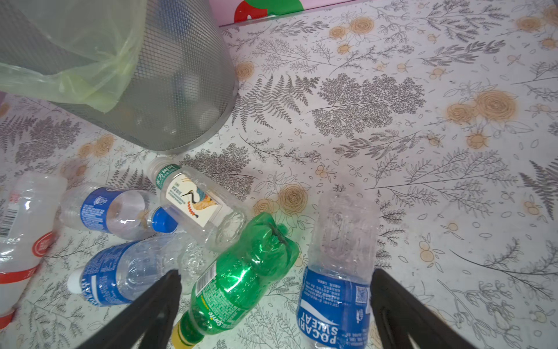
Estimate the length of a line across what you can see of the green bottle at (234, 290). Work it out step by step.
Actual span ≈ 5.6 cm
Edge pixels: (208, 267), (253, 307)
Span in the image = √((253 − 208)² + (307 − 267)²) = 60 px
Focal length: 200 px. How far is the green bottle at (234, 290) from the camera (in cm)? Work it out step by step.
Distance = focal length × actual span ÷ span in the image = 200 × 5.6 ÷ 60 = 18.7 cm
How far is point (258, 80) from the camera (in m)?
0.34
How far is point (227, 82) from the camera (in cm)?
29.9
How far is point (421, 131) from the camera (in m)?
0.26
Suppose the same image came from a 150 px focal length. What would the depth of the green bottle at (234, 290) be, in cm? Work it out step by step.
Distance = focal length × actual span ÷ span in the image = 150 × 5.6 ÷ 60 = 14.0 cm
